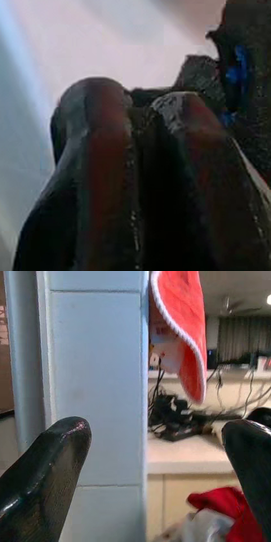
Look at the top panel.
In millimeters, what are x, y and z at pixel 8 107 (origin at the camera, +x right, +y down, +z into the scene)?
(-73, -16, 297)

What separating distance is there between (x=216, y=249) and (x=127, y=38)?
0.919ft

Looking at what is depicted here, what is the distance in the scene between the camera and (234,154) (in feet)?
0.235

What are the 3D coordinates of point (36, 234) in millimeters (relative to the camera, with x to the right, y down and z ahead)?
(-12, 12, 65)

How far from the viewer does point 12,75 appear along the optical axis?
27.8 cm

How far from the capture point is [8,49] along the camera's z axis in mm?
270

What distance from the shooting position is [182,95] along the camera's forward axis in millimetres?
100

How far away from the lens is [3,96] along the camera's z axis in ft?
0.961

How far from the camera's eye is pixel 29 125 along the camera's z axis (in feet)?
0.967

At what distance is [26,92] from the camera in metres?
0.283

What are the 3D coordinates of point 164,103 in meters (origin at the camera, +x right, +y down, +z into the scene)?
(0.005, -0.006, 0.098)

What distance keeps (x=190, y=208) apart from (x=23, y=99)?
232 millimetres

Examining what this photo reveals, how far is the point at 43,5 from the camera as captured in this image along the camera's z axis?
27.9cm

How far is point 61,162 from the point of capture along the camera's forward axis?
0.245 feet
